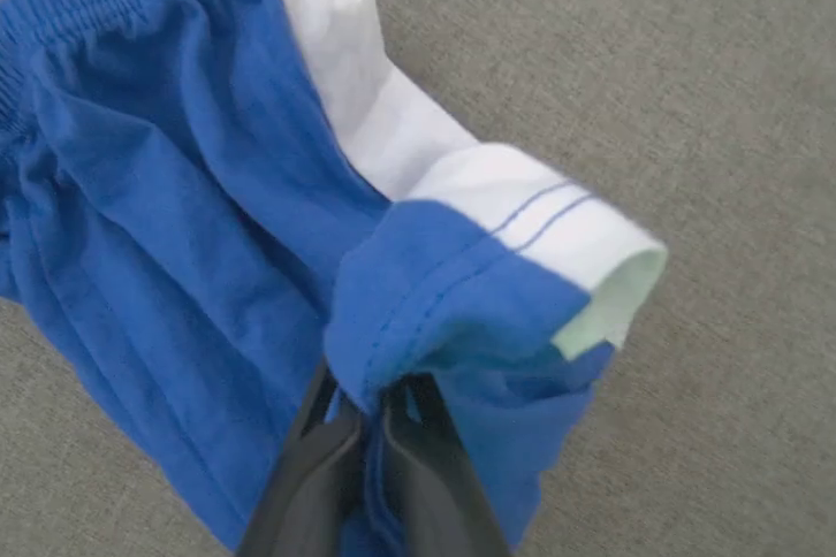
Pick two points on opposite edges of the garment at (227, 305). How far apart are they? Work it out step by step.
True size ≈ 13.7 cm
Endpoints: (119, 423), (422, 93)
Apparent size = √((422 − 119)² + (423 − 93)²) = 448 px
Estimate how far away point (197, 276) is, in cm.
15.3
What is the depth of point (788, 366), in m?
0.20
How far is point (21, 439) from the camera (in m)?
0.19
